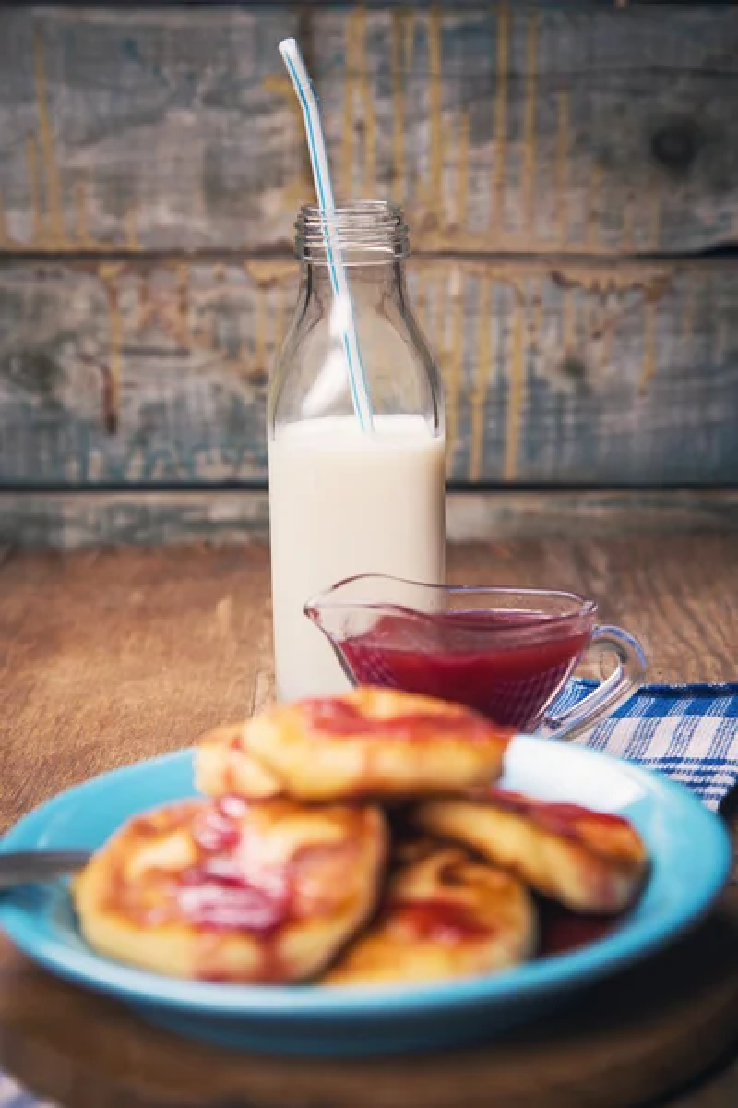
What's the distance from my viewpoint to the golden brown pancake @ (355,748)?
Close to 69.3 cm.

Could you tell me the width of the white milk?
Approximately 7.5 cm.

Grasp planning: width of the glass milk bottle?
It's about 7.0 cm across.

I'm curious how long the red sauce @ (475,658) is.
It's 8.0 cm long.

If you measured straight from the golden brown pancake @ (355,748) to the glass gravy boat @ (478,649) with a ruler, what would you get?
Best guess: 18.5 cm.

